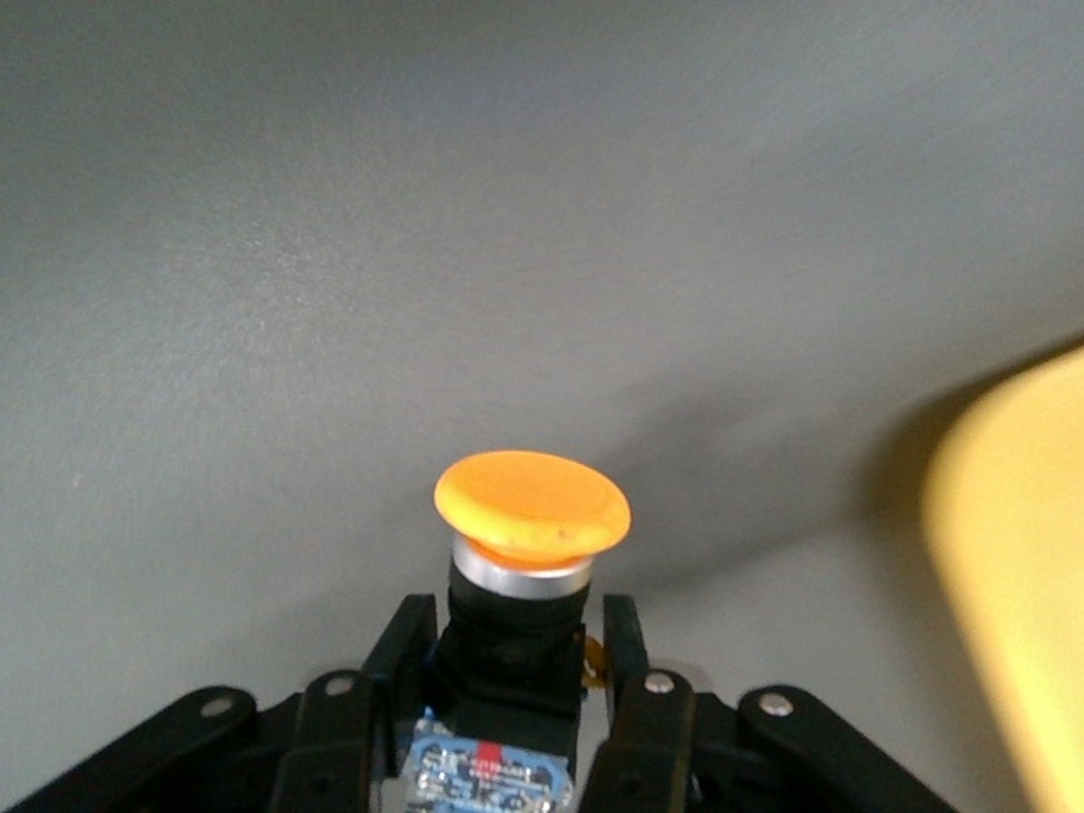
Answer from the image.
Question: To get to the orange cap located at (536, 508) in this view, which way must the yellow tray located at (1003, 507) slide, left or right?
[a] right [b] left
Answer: b

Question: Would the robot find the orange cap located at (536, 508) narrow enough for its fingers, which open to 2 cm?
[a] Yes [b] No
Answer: b

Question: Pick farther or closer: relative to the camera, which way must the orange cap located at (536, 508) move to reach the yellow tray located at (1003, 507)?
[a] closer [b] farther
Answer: b

